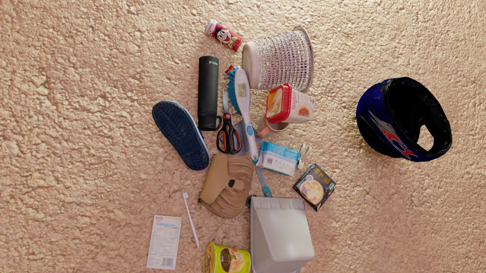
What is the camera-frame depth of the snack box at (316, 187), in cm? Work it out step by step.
Edges: (302, 174), (327, 198)
Actual span across the line of sight ≈ 12.1 cm
Apparent span = sqrt((327 - 302)^2 + (198 - 174)^2) = 35 px
Focal length ≈ 350 px
Distance = focal length * actual span / apparent span = 350 * 12.1 / 35 = 121.0 cm
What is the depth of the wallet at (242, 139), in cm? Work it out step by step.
Edges: (221, 151), (254, 128)
Actual span across the line of sight ≈ 13.6 cm
Apparent span = sqrt((254 - 221)^2 + (151 - 128)^2) = 40 px
Distance = focal length * actual span / apparent span = 350 * 13.6 / 40 = 119.0 cm
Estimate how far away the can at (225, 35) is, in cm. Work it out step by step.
Edges: (207, 24), (239, 45)
Actual span across the line of sight ≈ 13.4 cm
Apparent span = sqrt((239 - 207)^2 + (45 - 24)^2) = 38 px
Distance = focal length * actual span / apparent span = 350 * 13.4 / 38 = 123.4 cm
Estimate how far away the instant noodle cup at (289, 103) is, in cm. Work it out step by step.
Edges: (266, 103), (314, 103)
Actual span across the line of sight ≈ 14.9 cm
Apparent span = 314 - 266 = 48 px
Distance = focal length * actual span / apparent span = 350 * 14.9 / 48 = 108.6 cm
